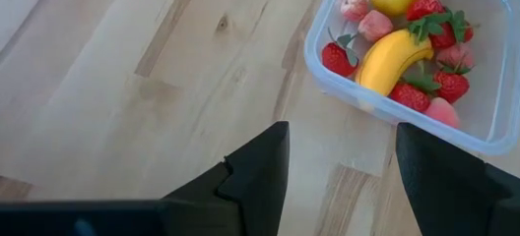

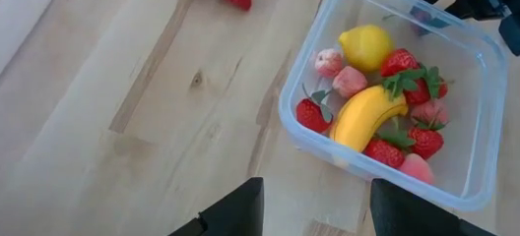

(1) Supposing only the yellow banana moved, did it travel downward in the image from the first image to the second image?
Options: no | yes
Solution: yes
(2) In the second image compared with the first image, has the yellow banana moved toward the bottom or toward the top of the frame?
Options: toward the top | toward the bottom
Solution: toward the bottom
